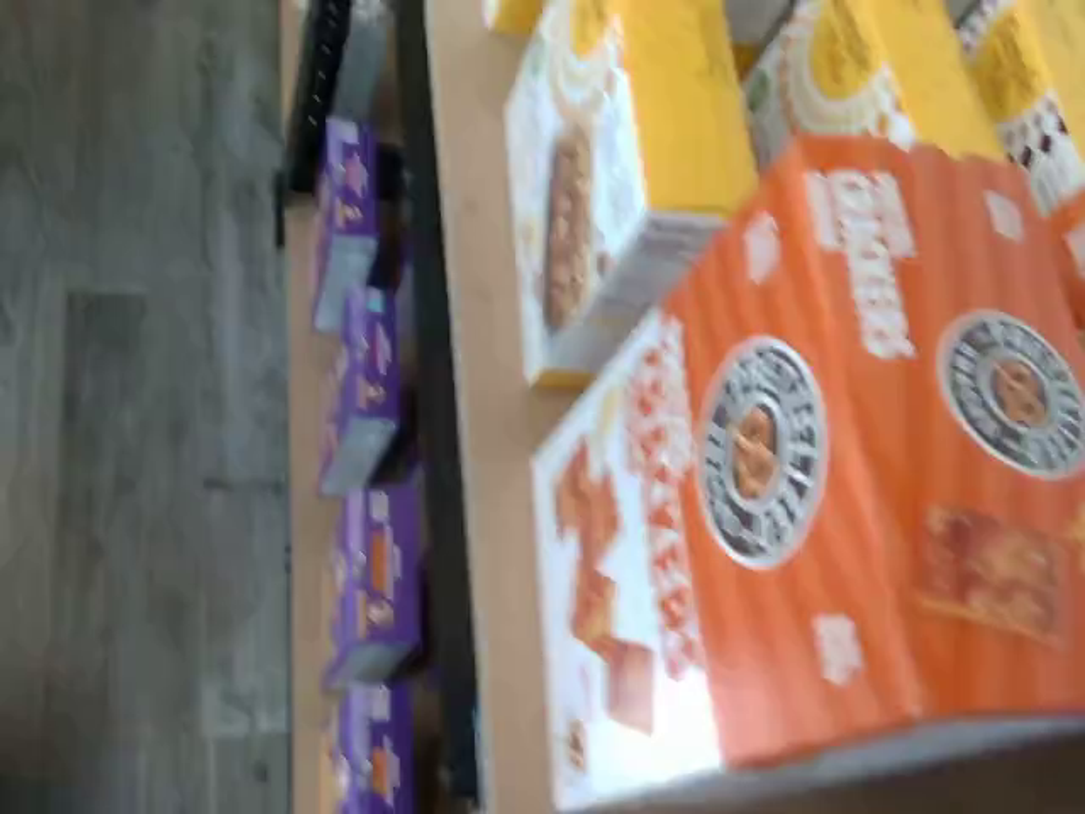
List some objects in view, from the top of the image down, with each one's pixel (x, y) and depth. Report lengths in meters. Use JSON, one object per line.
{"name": "yellow granola bar box", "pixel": [1026, 58], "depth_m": 0.338}
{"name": "yellow granola bar box", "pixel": [628, 136], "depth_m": 0.349}
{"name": "purple snack box", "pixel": [348, 231], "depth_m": 0.997}
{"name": "purple snack box", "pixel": [361, 426], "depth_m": 0.934}
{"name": "orange snack box", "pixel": [829, 490], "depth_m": 0.221}
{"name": "purple snack box", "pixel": [377, 616], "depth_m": 0.841}
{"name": "purple snack box", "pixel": [373, 758], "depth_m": 0.795}

